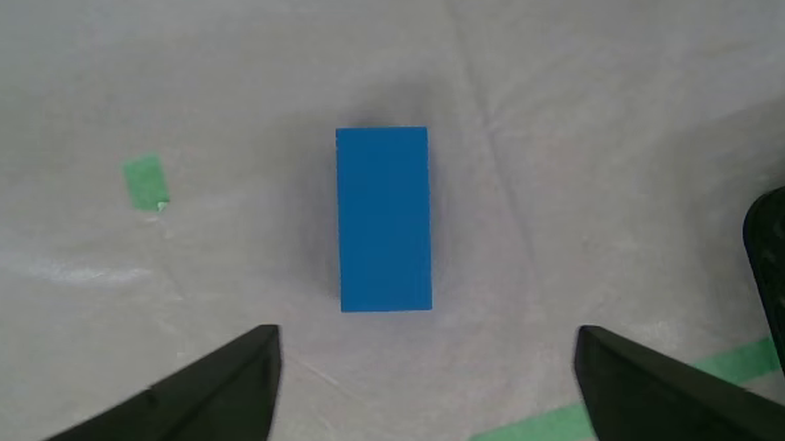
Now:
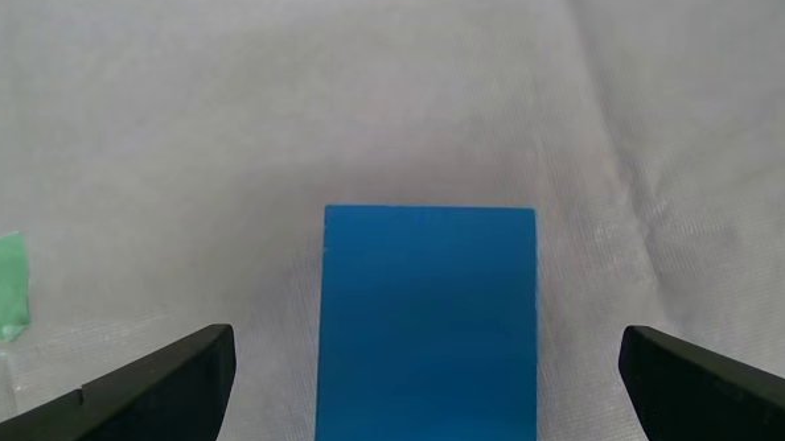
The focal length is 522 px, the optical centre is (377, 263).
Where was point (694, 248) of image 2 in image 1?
[512, 144]
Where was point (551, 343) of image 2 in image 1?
[444, 195]
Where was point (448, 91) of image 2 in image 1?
[388, 65]
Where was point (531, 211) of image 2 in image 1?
[426, 129]
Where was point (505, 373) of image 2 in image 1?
[416, 197]
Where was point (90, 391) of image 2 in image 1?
on the gripper
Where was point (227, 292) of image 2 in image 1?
[278, 178]
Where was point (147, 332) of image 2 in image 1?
[236, 202]
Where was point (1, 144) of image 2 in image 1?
[137, 101]
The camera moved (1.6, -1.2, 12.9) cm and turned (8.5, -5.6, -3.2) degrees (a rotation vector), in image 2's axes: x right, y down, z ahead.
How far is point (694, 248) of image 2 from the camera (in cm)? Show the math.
In image 1: (512, 144)
Lens distortion: small
Without the rotation = (512, 144) rotated by (-8.5, 5.6, 3.2) degrees = (569, 230)
Shift in x = 569 - 694 = -125 px
Pixels from centre = 569 - 377 = 192 px
Depth = (focal length * move right - pixels from centre * move ahead) / shift = (522 * 1.6 - 192 * 12.9) / (-125) = (835.2 - 2476.8) / (-125) = -1641.6 / (-125) = 13.1 cm
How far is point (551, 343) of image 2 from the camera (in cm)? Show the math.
In image 1: (444, 195)
Lens distortion: small
Without the rotation = (444, 195) rotated by (-8.5, 5.6, 3.2) degrees = (498, 278)
Shift in y = 278 - 343 = -65 px
Pixels from centre = 278 - 263 = 15 px
Depth = (focal length * move down - pixels from centre * move ahead) / shift = (522 * (-1.2) - 15 * 12.9) / (-65) = (-626.4 - 193.5) / (-65) = -819.9 / (-65) = 12.6 cm
